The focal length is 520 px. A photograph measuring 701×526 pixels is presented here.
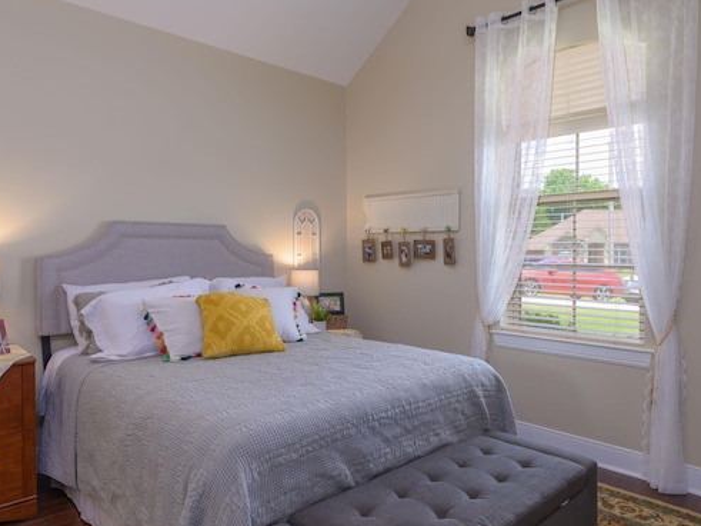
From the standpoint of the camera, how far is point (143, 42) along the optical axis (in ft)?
11.2

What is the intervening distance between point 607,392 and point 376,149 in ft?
8.25

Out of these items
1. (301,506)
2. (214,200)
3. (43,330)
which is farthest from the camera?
(214,200)

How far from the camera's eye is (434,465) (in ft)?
6.38

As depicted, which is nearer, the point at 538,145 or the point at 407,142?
the point at 538,145

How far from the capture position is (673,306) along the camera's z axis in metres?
2.62

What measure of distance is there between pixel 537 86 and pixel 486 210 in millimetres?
817

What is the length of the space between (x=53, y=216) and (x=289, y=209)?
1654mm

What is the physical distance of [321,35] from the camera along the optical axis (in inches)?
157

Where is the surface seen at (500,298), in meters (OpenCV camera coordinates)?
(0.99, 0.23, 3.38)

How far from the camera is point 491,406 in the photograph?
2440 mm

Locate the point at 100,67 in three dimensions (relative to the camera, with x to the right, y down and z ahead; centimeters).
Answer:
(-151, -118, 325)

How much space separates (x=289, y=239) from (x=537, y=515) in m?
2.93

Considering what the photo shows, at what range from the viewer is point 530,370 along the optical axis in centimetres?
332

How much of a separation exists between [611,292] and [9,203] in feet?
11.2

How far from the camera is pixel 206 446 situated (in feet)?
5.30

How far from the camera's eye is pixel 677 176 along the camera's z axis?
259 cm

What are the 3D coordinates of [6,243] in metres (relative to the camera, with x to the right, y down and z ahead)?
(-1.88, -0.10, 2.94)

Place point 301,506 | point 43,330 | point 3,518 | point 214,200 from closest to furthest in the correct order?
point 301,506 → point 3,518 → point 43,330 → point 214,200

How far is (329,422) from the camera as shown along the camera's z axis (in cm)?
179

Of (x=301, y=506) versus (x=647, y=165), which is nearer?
(x=301, y=506)

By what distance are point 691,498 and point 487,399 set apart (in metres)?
1.22

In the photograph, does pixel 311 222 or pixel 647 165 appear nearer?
pixel 647 165
